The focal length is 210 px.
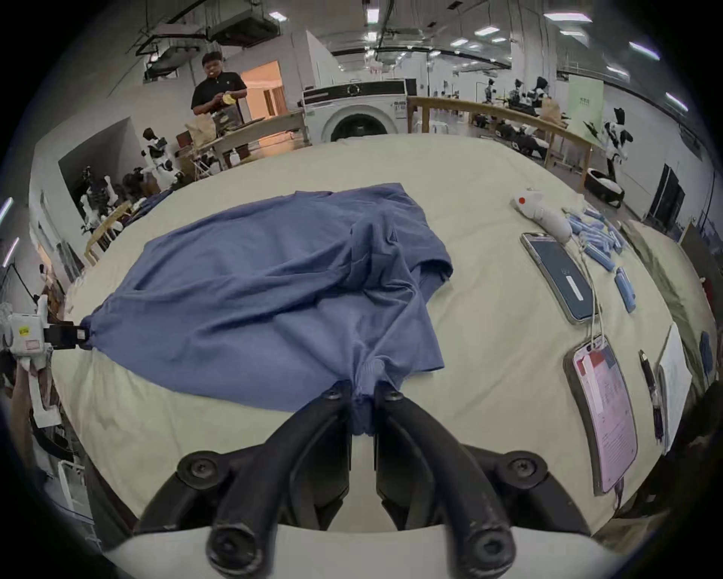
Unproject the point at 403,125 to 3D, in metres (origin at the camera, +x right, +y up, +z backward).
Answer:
(0.244, 0.960, -1.003)

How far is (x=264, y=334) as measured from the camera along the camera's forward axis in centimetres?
17.4

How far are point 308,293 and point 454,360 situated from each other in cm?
14.0

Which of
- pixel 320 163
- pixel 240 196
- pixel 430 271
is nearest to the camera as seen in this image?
pixel 430 271

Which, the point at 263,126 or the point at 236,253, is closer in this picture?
the point at 236,253

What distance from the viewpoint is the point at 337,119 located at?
3.231 ft

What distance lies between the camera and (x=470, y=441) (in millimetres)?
113

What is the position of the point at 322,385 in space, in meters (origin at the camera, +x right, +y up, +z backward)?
(-0.026, -0.064, -0.133)

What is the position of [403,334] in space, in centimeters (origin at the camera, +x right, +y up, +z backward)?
(2.9, -3.1, -14.3)

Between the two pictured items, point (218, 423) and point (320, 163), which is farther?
point (320, 163)

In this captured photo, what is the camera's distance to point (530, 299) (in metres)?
0.179

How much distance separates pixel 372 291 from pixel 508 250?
185mm

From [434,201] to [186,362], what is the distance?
389 millimetres

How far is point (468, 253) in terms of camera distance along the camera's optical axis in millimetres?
229

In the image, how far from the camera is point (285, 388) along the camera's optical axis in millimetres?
133

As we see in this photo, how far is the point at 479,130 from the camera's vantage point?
3698mm

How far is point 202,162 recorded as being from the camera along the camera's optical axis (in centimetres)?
296.2

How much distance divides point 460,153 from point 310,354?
667mm

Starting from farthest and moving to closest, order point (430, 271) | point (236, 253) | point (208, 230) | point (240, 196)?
point (240, 196)
point (208, 230)
point (236, 253)
point (430, 271)

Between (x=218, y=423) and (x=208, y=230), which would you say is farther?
(x=208, y=230)

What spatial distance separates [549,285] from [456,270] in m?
0.120

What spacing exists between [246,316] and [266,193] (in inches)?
13.71

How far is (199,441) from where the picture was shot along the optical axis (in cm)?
11.8
